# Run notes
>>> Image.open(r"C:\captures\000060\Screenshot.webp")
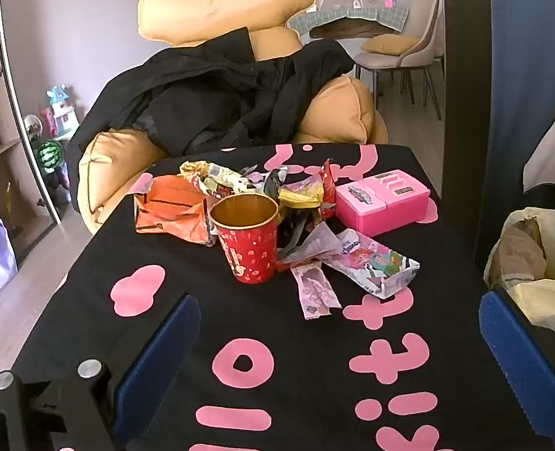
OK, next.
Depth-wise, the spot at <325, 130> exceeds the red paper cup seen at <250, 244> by 37.6 centimeters.
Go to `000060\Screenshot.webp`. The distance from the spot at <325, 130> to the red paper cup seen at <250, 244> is 45.6 centimeters.
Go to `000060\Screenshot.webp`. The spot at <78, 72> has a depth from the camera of 206.7 centimeters.
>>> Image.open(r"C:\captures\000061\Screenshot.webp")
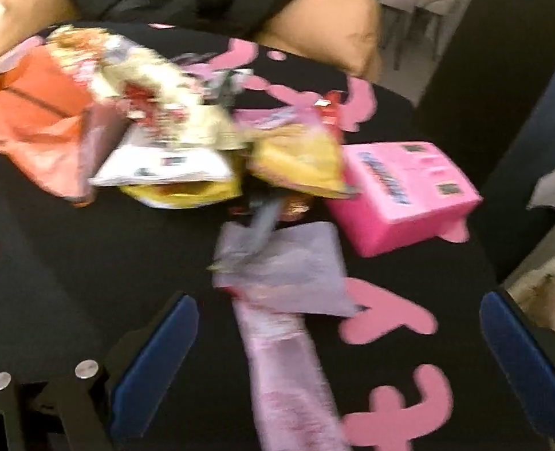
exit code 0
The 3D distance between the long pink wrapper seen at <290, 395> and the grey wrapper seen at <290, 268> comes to 8.5 centimeters.
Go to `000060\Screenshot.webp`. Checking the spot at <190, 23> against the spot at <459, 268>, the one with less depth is the spot at <459, 268>.
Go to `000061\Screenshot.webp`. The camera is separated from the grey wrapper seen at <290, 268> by 21.4 centimeters.
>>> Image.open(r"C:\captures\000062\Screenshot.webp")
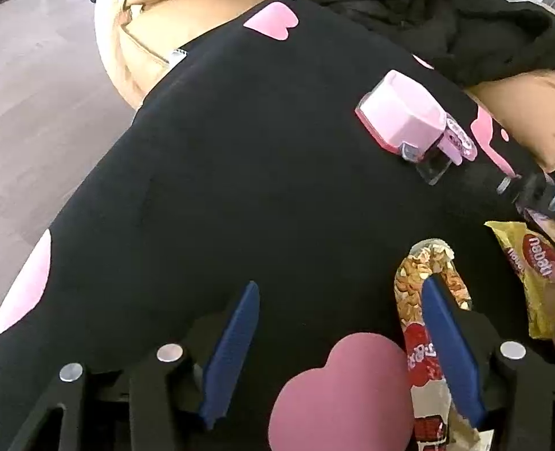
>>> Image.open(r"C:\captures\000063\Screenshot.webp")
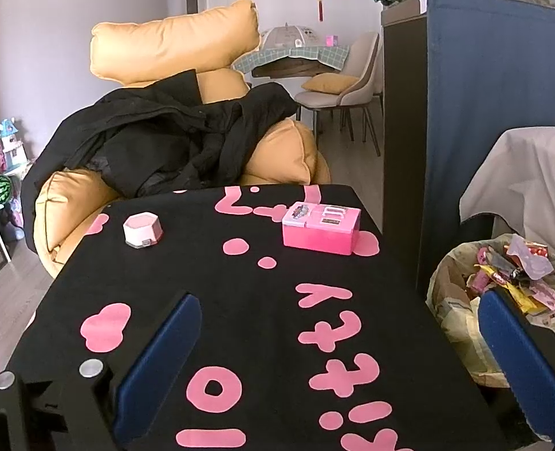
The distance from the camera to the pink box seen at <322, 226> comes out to 50.4 centimeters.
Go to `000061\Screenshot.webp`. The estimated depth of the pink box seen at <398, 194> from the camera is 22.3 centimeters.
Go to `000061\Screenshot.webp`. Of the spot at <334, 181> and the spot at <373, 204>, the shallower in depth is the spot at <334, 181>.
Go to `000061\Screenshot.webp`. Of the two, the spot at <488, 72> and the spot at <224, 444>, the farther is the spot at <488, 72>.
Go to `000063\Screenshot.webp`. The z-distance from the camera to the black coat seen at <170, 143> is 82.8 centimeters.
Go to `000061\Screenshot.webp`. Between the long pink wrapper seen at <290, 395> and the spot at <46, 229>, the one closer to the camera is the long pink wrapper seen at <290, 395>.
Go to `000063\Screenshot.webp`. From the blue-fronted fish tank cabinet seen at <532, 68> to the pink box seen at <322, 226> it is 53.0 centimeters.
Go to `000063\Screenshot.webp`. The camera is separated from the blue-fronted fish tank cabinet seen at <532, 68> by 50.5 centimeters.
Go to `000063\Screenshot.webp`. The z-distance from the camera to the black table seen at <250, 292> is 45.5 centimeters.
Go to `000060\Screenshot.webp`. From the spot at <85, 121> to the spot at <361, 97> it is 70.0 centimeters.
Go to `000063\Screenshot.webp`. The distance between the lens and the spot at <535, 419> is 6.1 centimeters.
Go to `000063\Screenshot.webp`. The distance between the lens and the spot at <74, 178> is 75.9 centimeters.
